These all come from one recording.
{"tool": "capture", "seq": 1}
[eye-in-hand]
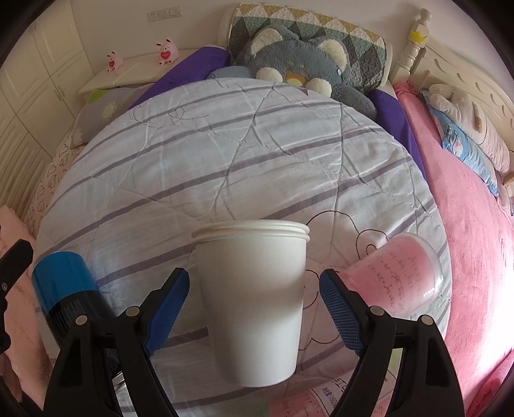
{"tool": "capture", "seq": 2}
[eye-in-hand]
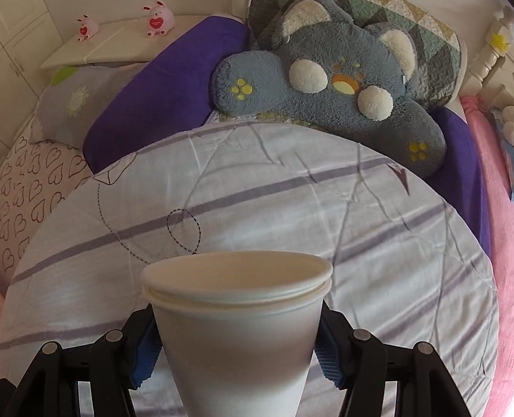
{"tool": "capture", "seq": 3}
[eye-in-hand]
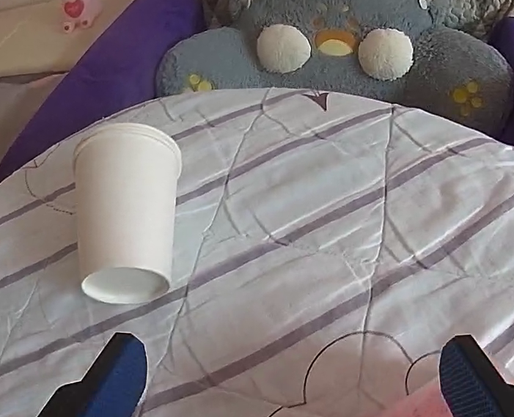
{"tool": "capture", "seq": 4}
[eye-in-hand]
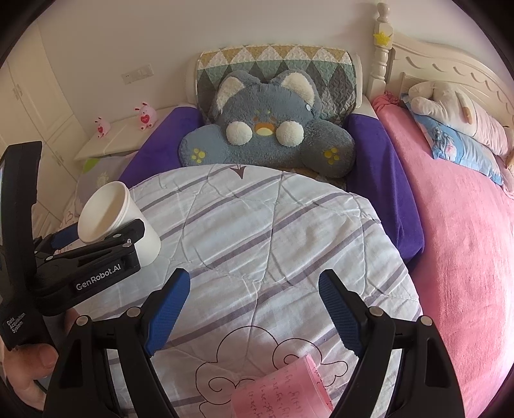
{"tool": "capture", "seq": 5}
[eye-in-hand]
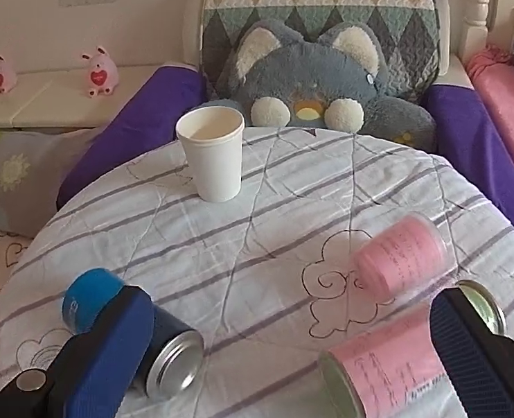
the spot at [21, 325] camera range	363 mm
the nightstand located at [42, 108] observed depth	1309 mm
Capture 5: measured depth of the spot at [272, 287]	396 mm
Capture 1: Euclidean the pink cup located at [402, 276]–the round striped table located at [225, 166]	177 mm
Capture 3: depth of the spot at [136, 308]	266 mm
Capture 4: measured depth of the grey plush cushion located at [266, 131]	634 mm
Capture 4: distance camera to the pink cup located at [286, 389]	98 mm
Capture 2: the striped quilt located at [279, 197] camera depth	166 mm
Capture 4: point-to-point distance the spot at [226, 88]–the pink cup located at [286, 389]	815 mm
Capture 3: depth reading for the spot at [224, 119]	363 mm
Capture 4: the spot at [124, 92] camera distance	919 mm
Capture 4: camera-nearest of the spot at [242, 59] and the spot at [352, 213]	the spot at [352, 213]
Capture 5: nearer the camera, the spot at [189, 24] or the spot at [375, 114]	the spot at [375, 114]
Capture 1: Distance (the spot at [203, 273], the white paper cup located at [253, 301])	33 mm
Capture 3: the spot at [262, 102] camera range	372 mm
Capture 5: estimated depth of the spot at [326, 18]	1061 mm
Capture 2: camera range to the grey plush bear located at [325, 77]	501 mm
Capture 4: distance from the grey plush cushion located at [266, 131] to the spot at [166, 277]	584 mm
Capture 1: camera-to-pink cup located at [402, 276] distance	99 mm
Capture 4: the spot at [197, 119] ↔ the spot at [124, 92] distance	790 mm
